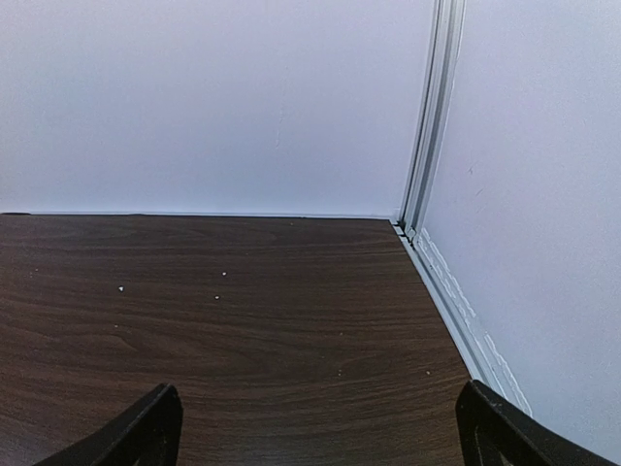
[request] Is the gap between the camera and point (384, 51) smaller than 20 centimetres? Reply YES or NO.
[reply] NO.
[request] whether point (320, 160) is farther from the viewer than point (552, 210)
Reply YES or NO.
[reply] YES.
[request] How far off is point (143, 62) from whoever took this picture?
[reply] About 35.7 centimetres.
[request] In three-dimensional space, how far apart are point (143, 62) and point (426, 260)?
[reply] About 45.9 centimetres.
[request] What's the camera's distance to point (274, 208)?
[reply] About 47.4 centimetres.
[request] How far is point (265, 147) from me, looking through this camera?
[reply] About 43.4 centimetres.
